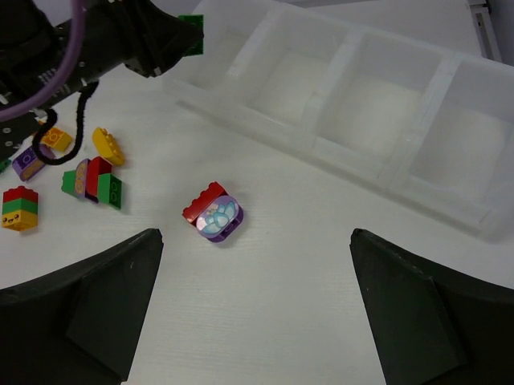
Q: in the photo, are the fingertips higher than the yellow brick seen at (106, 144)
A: No
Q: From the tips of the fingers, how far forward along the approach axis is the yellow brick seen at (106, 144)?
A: 279 mm
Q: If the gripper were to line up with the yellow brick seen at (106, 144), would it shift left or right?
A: Left
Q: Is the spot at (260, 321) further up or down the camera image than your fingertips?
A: Down
